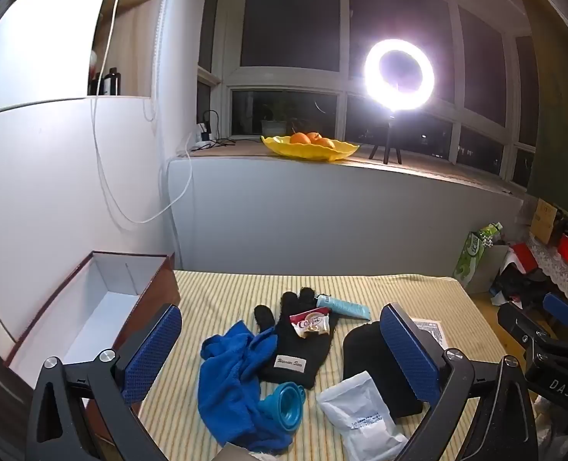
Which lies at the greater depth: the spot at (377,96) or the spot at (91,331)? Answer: the spot at (377,96)
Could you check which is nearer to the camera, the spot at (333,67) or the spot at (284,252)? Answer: the spot at (284,252)
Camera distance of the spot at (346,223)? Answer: 72.2 cm
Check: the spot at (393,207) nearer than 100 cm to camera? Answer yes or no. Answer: yes
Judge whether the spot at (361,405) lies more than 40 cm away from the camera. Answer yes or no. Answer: no
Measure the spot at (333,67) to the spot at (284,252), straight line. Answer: 111.0 cm
